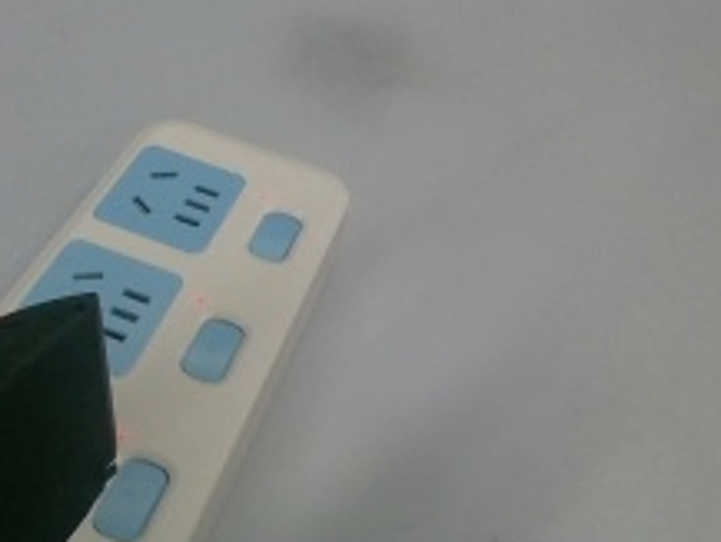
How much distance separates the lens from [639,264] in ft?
0.887

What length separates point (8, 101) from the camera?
0.891 feet

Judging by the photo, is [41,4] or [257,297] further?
[41,4]

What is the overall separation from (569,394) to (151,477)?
13.3cm

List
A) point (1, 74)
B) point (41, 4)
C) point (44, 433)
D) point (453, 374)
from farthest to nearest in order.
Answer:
point (41, 4) → point (1, 74) → point (453, 374) → point (44, 433)

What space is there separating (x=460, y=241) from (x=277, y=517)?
0.118 meters

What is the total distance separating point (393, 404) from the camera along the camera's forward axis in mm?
223

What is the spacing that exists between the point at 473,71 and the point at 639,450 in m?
0.181

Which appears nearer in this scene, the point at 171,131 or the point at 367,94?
the point at 171,131

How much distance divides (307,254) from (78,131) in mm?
113

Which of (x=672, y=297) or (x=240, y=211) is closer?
(x=240, y=211)

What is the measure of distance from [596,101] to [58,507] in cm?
30.1

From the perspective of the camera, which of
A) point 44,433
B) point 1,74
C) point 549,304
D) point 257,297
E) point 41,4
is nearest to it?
point 44,433

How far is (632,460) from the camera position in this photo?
0.222 metres

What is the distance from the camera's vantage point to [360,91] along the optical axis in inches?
11.97

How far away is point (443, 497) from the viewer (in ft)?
0.682

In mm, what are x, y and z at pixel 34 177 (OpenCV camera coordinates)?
(-111, -32, 252)

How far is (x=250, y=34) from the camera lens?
0.315 m

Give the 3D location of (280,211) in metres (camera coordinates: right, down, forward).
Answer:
(-0.024, -0.018, 0.220)

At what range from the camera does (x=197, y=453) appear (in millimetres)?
175

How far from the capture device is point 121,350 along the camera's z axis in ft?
0.609

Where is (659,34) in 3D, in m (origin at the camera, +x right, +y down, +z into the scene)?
(0.155, -0.122, 0.364)

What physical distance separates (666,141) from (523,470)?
178 mm
